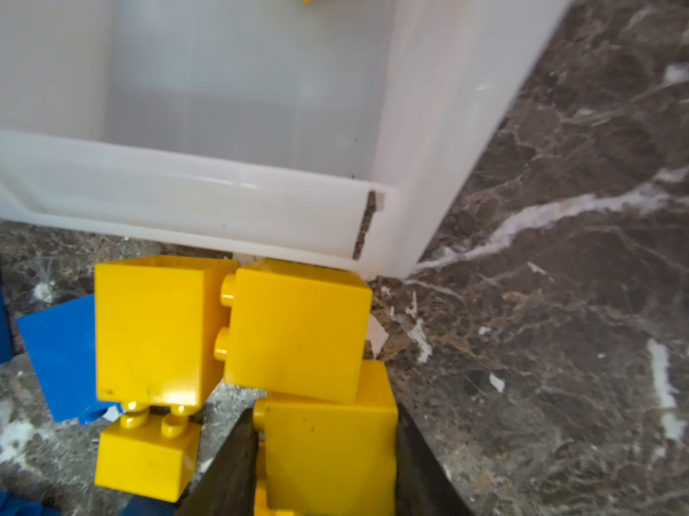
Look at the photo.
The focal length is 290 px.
1. What's the distance to the yellow brick at [326, 437] from the camera position (cm)? Digits only.
8.2
2. What's the distance to the spot at [293, 428] from the camera position (cm)? Digits only.
8.1
3. What's the distance to the spot at [519, 316] from the camera position (cm)? Digits only.
11.6
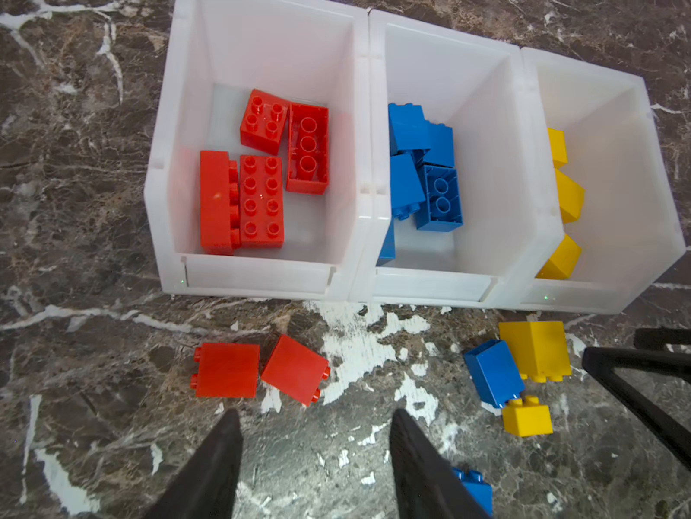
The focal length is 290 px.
4. What's the distance to the spot at [651, 477] from the camera position (cm)? Digits only.
28.9
5. What's the distance to the bins at [256, 278] from the camera position (cm)? Digits only.
18.1
6. What's the distance to the spot at [10, 382] from the camera position (cm)? Digits only.
16.0
